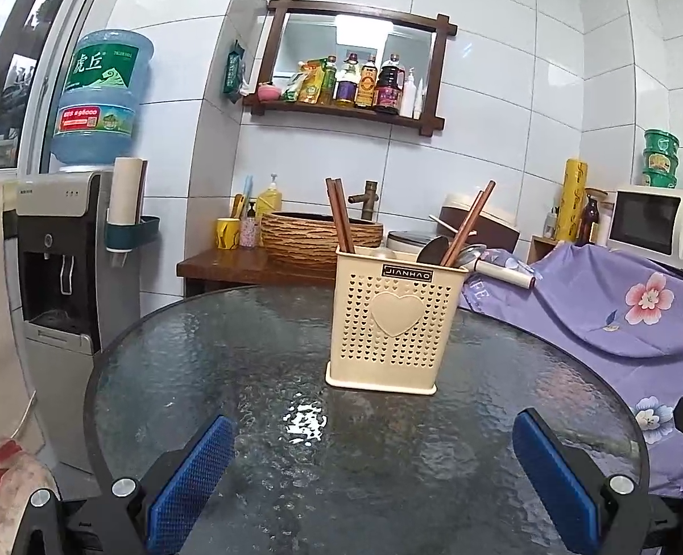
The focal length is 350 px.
**Question:** How far back from the lens is the cream perforated utensil holder at x=396, y=321?
1) 37.5 cm
2) 22.0 cm
3) 63.8 cm
4) 12.9 cm
**Answer:** 1)

**Question:** For this image, determine the depth of the purple floral cloth at x=648, y=323.
1) 14.4 cm
2) 30.1 cm
3) 63.0 cm
**Answer:** 3)

**Question:** From this vantage point, how far off is the wooden side table at x=239, y=266?
1) 33.5 cm
2) 96.3 cm
3) 56.8 cm
4) 19.7 cm
**Answer:** 2)

**Question:** What depth does the camera see the microwave at x=659, y=221 at?
1) 117.9 cm
2) 73.8 cm
**Answer:** 2)

**Question:** camera to the woven basin at x=313, y=232 distance pls
1) 51.1 cm
2) 94.5 cm
3) 175.0 cm
**Answer:** 2)

**Question:** Quick one: the spot at pixel x=328, y=547 nearer the lens than the spot at pixel x=115, y=300?
1) Yes
2) No
**Answer:** 1)

**Question:** How far away from the viewer does the spot at pixel x=451, y=111 sit?
1) 592.9 cm
2) 59.2 cm
3) 127.7 cm
4) 275.1 cm
**Answer:** 3)

